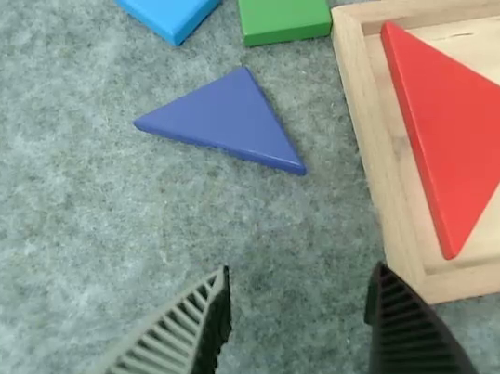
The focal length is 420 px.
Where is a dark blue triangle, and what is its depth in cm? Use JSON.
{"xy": [226, 122], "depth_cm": 12.8}
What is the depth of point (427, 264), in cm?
12.3
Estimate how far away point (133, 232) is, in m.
0.124
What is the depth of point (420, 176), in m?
0.129
